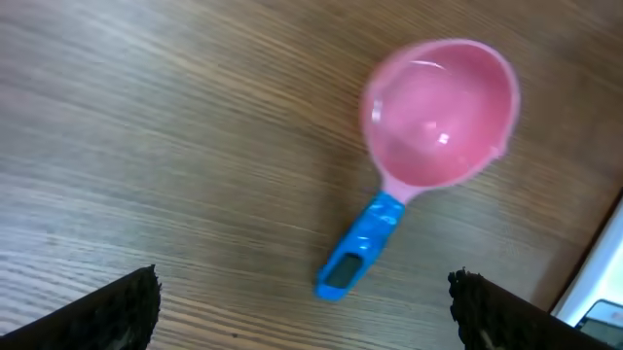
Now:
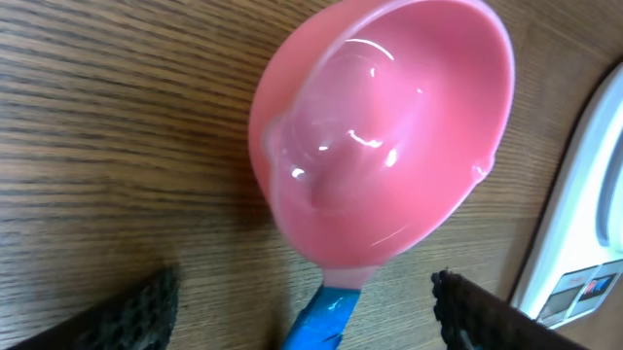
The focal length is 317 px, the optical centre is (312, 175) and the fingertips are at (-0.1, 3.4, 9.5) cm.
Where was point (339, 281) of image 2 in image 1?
[395, 191]
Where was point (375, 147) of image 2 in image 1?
[431, 127]
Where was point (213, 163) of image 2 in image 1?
[339, 115]
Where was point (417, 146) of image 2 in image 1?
[460, 134]
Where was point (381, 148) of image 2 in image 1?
[435, 128]
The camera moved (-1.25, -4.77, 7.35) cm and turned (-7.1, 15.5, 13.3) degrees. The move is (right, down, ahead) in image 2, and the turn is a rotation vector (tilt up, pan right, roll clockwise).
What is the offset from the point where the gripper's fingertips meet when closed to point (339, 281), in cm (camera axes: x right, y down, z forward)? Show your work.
Same point in image 1: (395, 191)
Lens distortion: small
Without the rotation = (395, 191) rotated by (7.1, -15.5, -13.3) degrees = (305, 143)
Parallax in y = 143 - 281 = -138 px
Pixels from centre = 143 - 175 = -32 px
Depth = (focal length * move down - pixels from centre * move ahead) / parallax = (317 * (-4.77) - (-32) * 7.35) / (-138) = (-1512.09 - (-235.2)) / (-138) = -1276.89 / (-138) = 9.3 cm
Right of the camera = (x - centre x) * depth / focal length = (339 - 312) * 9.3 / 317 = 0.8 cm
Down from the camera = (y - centre y) * depth / focal length = (281 - 175) * 9.3 / 317 = 3.1 cm
From the fingertips = (right, down, depth) - fingertips = (0.8, 3.1, 9.3) - (-0.1, 3.4, 9.5) = (0.9, -0.3, -0.2) cm
Between the fingers? yes
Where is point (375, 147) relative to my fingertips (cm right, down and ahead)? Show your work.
Same point in image 1: (431, 127)
Lens distortion: small
Without the rotation = (431, 127) rotated by (7.1, -15.5, -13.3) degrees = (325, 74)
Parallax in y = 74 - 147 = -73 px
Pixels from centre = 74 - 175 = -101 px
Depth = (focal length * move down - pixels from centre * move ahead) / parallax = (317 * (-4.77) - (-101) * 7.35) / (-73) = (-1512.09 - (-742.35)) / (-73) = -769.74 / (-73) = 10.5 cm
Right of the camera = (x - centre x) * depth / focal length = (375 - 312) * 10.5 / 317 = 2.1 cm
Down from the camera = (y - centre y) * depth / focal length = (147 - 175) * 10.5 / 317 = -0.9 cm
From the fingertips = (right, down, depth) - fingertips = (2.1, -0.9, 10.5) - (-0.1, 3.4, 9.5) = (2.2, -4.3, 1.0) cm
Between the fingers? no
